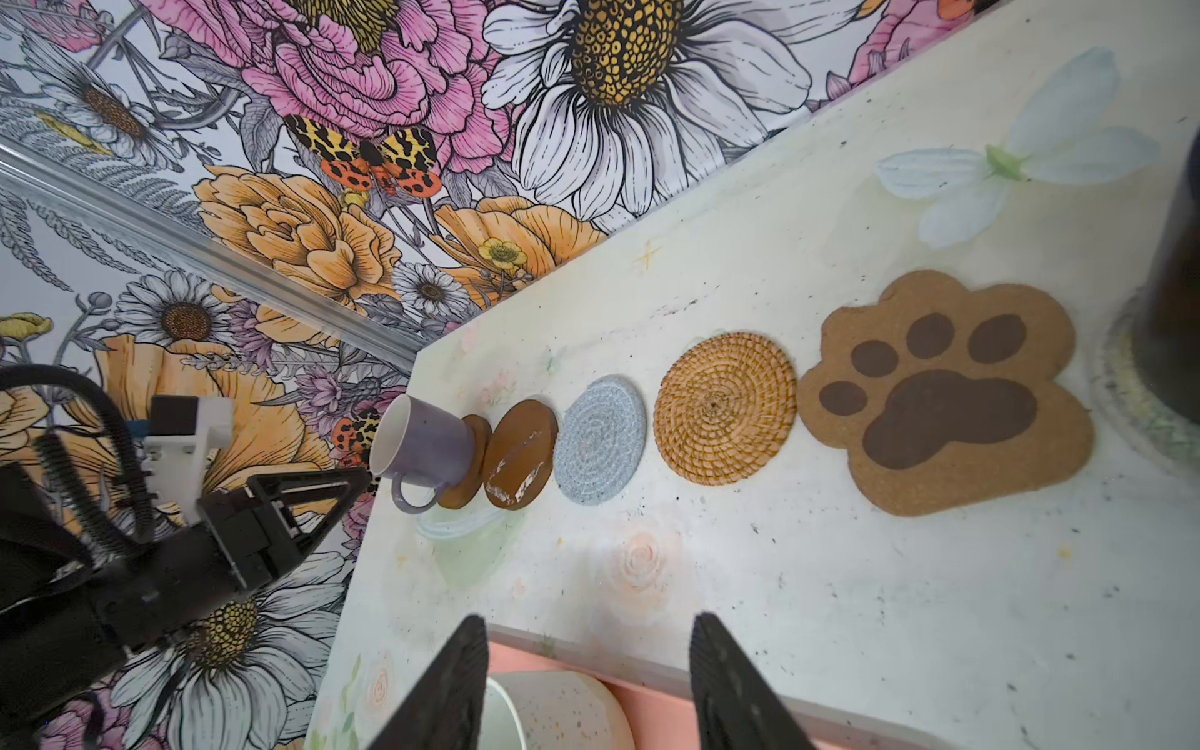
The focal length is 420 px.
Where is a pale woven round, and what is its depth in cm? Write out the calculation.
Location: (727, 394)
Endpoints: (725, 334), (725, 483)
Apparent span = 483 − 334 = 149 px
Physical span ≈ 10.4 cm
Distance from the camera = focal length × physical span / apparent span = 420 × 10.4 / 149 = 29.3 cm
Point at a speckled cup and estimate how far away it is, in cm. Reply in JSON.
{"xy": [569, 712], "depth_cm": 22.9}
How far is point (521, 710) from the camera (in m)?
0.21
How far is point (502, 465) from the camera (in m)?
0.45
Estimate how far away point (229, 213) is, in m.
0.56
